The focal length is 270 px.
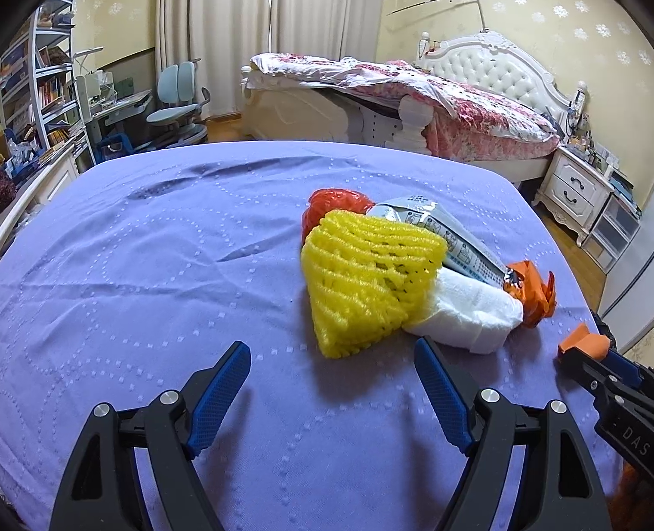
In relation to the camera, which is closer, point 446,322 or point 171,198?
point 446,322

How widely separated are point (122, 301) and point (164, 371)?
0.228 feet

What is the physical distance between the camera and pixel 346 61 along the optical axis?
5.520ft

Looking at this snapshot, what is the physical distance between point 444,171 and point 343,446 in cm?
31.6

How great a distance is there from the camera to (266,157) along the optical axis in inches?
11.19

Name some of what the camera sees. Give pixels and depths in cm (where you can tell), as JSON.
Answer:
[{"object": "yellow foam net", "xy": [367, 279]}, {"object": "orange crumpled wrapper", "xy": [535, 292], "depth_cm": 11.2}, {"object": "white tissue wad", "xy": [470, 313], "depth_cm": 11.6}, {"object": "red bag", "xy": [337, 201], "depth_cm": 15.7}, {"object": "silver wrapper", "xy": [453, 236], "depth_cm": 14.0}]

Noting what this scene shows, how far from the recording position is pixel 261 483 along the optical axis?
0.08 m

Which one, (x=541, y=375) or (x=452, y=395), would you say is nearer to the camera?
(x=452, y=395)

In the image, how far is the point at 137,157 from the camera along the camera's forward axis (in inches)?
13.08

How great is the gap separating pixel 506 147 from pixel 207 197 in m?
1.22

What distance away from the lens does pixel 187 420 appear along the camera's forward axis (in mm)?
62

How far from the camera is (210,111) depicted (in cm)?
220.8

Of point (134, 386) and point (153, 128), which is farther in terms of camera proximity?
point (153, 128)

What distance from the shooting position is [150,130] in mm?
1864

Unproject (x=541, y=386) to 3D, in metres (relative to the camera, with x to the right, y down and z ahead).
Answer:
(0.135, 0.074, 0.111)

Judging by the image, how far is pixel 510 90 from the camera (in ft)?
4.92

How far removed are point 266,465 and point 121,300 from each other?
145 millimetres

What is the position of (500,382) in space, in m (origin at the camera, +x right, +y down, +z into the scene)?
(0.101, 0.067, 0.118)
